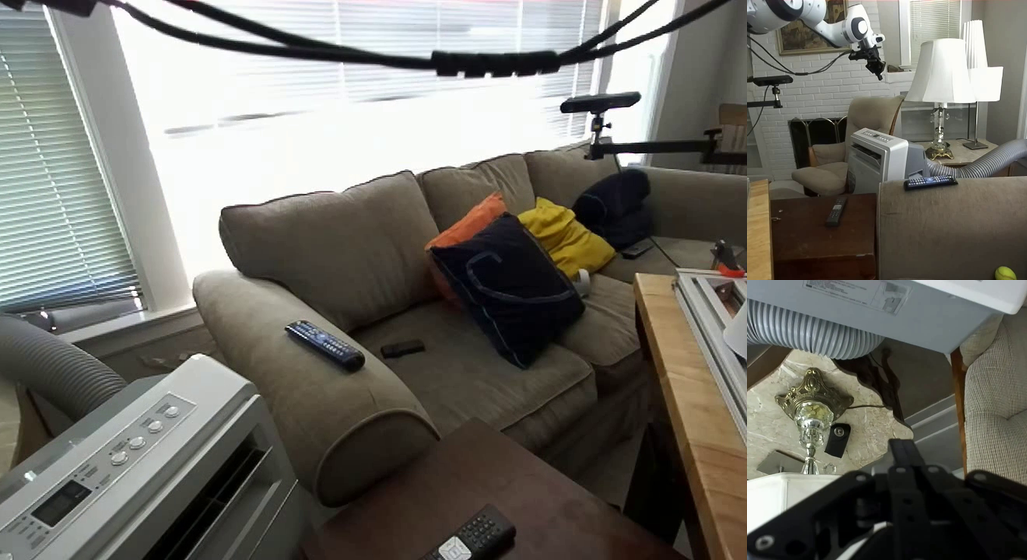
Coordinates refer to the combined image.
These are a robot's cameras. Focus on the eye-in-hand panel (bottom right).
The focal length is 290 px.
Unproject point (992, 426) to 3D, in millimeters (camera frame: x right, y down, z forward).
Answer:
(256, 16, 741)

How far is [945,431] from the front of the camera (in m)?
1.661

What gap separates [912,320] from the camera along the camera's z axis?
47.9cm

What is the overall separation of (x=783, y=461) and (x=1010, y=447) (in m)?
0.770

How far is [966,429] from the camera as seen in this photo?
2.597ft

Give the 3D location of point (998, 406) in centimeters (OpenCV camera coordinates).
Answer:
(28.2, -3.5, 77.1)

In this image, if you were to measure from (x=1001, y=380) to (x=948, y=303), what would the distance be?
411 mm

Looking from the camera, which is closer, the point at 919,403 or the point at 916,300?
the point at 916,300

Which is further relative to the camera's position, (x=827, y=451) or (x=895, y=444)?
(x=827, y=451)

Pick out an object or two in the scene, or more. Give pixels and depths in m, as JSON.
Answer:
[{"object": "stone-topped table", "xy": [756, 408], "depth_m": 0.860}]

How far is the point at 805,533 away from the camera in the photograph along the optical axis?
8.7 centimetres

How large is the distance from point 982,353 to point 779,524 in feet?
2.783

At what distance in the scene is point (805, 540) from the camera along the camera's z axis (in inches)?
3.34

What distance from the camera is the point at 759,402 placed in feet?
2.777

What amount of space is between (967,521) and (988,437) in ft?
2.212

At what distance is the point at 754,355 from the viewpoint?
3.047ft

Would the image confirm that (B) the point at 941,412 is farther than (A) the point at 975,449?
Yes

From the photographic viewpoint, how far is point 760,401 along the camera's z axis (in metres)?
0.842
